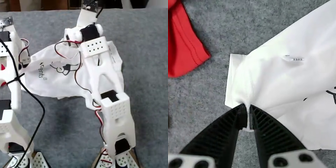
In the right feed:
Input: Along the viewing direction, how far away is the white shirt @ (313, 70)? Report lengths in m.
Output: 0.153 meters
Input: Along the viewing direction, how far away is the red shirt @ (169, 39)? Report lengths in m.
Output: 0.180 meters
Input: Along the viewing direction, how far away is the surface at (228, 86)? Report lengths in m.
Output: 0.207 meters
